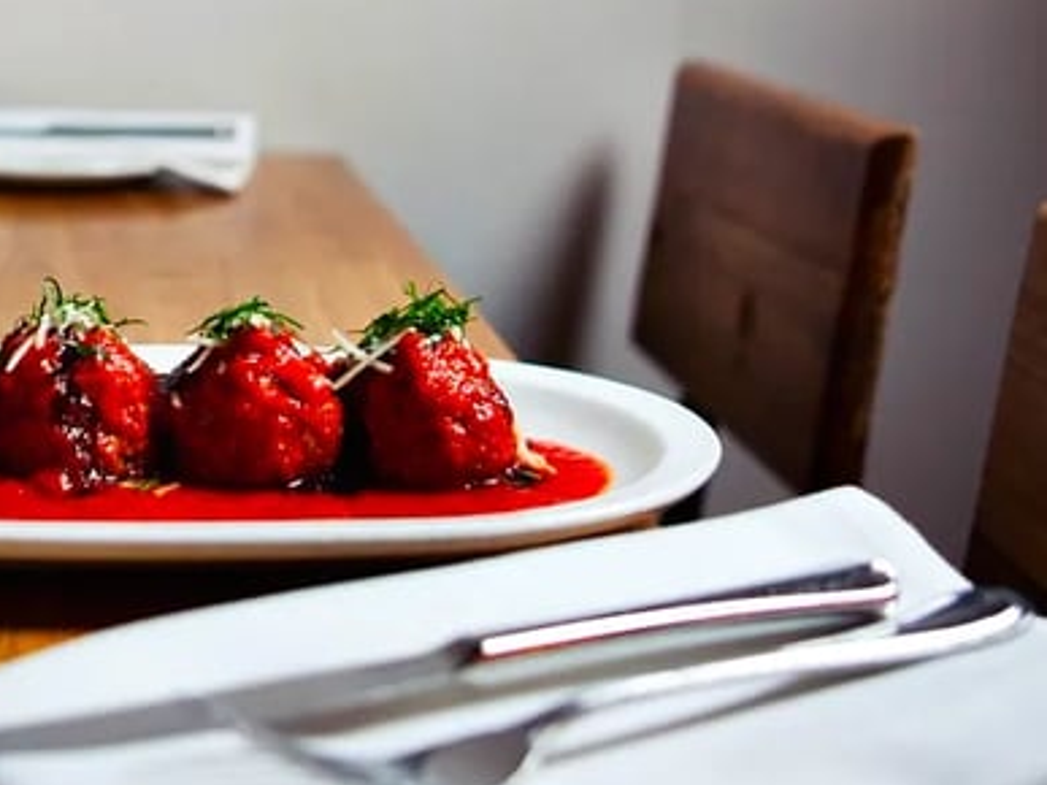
How far off is the silver knife at (447, 659) from whoever took this picture?
[A] 125.2 centimeters [B] 73.2 centimeters [C] 214.3 centimeters
[B] 73.2 centimeters
From the camera, how far is the silver fork at (534, 732)?
[A] 70.3 centimeters [B] 38.5 centimeters
[A] 70.3 centimeters
What's the length of the vector from the silver knife at (447, 659) to the folded napkin at (93, 144)?
[A] 181.2 centimeters [B] 92.3 centimeters
[B] 92.3 centimeters
What's the depth to the folded napkin at (93, 144)?
[A] 23.2 centimeters [B] 85.2 centimeters [C] 163.1 centimeters [D] 44.4 centimeters
[C] 163.1 centimeters
